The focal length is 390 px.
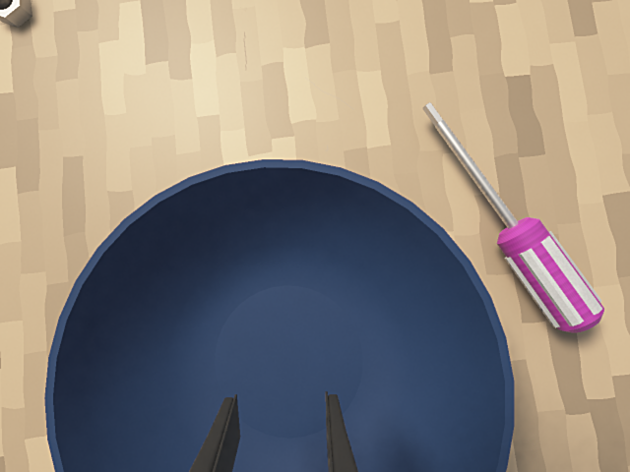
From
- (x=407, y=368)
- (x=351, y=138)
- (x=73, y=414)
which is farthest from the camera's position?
(x=351, y=138)

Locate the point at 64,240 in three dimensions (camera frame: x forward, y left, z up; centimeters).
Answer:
(18.9, 12.1, -0.2)

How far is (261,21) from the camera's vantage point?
0.19 meters

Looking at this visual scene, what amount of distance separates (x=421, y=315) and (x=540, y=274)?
0.05 meters

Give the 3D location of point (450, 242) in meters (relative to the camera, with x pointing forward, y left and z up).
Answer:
(0.133, -0.046, -0.002)

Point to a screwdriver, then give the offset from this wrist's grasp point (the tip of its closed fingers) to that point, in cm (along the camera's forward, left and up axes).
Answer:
(534, 253), offset (4.6, -9.8, 4.4)

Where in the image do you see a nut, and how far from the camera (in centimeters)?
(15, 12), 19.4 centimeters

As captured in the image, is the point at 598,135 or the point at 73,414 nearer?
the point at 73,414

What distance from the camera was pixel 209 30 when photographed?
0.641 ft

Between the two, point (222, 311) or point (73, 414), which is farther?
point (222, 311)

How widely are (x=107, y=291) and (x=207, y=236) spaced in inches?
1.66

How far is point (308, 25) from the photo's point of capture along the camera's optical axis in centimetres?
19.3

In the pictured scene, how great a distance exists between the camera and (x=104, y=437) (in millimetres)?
147

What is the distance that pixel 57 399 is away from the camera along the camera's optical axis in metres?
0.14

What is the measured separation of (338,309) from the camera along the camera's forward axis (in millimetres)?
176

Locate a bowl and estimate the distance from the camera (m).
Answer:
[280, 331], 0.176 m

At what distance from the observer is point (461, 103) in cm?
18.6

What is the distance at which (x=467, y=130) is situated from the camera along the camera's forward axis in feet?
0.60

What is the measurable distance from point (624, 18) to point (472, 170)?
0.361 feet

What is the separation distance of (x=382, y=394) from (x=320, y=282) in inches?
2.18
